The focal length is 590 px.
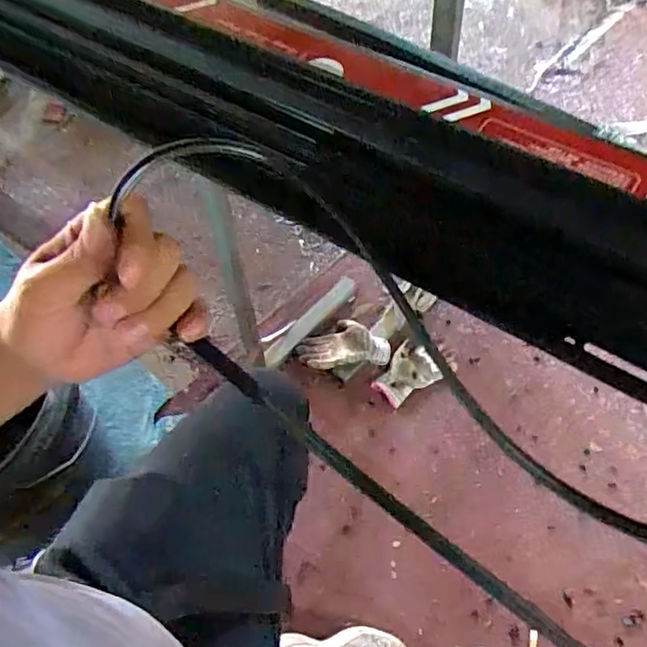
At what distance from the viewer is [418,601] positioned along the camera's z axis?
1037mm

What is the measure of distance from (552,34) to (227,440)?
1972mm

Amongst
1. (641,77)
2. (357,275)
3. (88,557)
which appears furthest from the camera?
(641,77)

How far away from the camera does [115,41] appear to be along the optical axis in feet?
1.20

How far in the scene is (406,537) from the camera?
43.08 inches

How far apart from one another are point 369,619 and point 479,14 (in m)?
2.19

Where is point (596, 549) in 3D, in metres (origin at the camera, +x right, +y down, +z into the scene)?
(0.505, 0.420, 1.087)

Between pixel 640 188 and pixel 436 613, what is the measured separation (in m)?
0.96

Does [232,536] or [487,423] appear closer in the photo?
[487,423]

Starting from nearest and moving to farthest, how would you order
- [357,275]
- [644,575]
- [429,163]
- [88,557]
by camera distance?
[429,163]
[88,557]
[644,575]
[357,275]

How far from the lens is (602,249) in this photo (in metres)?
0.28

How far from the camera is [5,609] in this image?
297 millimetres

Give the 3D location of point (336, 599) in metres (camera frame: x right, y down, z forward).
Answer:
(0.023, 0.500, 1.063)

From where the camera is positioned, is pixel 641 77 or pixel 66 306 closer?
pixel 66 306

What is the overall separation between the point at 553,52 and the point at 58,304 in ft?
7.22

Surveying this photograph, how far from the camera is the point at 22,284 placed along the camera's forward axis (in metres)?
0.30

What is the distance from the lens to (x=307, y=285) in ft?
5.01

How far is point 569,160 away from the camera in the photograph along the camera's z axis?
0.851 feet

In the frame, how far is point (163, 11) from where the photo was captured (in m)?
0.34

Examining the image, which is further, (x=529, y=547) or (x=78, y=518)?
(x=529, y=547)

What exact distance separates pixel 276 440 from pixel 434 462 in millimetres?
618

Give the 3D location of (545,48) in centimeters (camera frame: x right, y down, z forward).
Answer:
(78.5, -97.1, 207.0)

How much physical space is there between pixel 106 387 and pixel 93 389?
2.7cm
